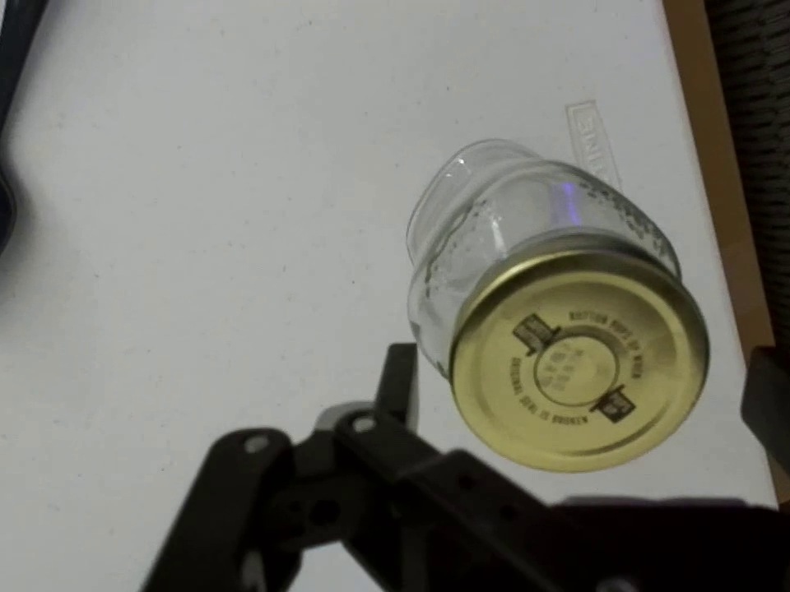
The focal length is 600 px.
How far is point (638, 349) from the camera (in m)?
0.151
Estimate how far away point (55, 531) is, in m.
0.348
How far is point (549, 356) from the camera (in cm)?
15.0
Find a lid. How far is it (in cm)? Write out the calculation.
Position in the image: (581, 346)
Edge pixels: (507, 457), (648, 259)
Apparent span = √((648 − 507)² + (457 − 259)²) = 243 px
Physical span ≈ 6.3 cm
Distance from the camera = focal length × physical span ÷ apparent span = 600 × 6.3 ÷ 243 = 15.6 cm
